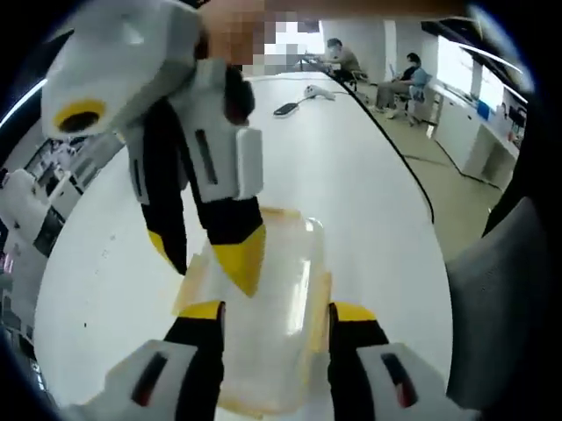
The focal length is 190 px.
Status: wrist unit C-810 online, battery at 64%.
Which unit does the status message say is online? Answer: C-810
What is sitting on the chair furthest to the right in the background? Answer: A person
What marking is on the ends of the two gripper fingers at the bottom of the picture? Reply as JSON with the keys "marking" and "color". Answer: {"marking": "solid colored tips", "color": "yellow"}
Which is farther out, the point @ (351, 167) or the surface at (407, 288)? Answer: point @ (351, 167)
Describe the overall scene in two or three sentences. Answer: A robot gripper's fingers reach over a big white table on which a shiny, flat item with tan edges is lying. Behind the table is a bright, office-like room where two people are sitting. The view is curved and dark at the corners, as if through a wide-angle lens.
